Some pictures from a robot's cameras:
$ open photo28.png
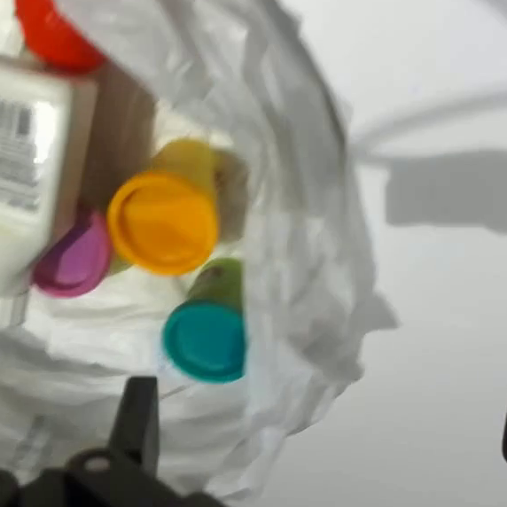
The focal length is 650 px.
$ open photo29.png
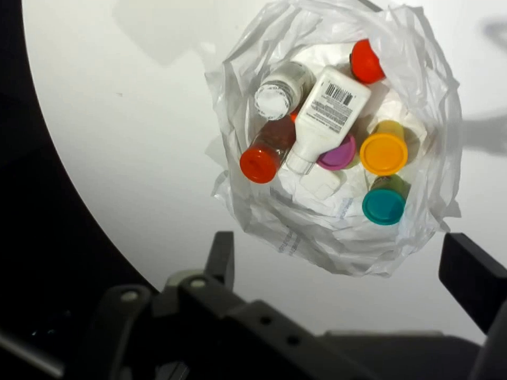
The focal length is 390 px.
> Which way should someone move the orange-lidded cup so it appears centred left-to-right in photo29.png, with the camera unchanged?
left
